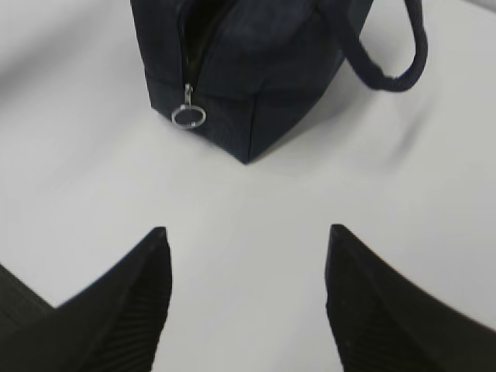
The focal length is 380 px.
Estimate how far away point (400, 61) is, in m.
0.47
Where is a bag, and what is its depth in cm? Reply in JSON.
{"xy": [238, 69], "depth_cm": 27.6}
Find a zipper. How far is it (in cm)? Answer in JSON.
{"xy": [194, 53], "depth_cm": 28.6}
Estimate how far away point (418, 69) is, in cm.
30.8
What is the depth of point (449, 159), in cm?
39.6
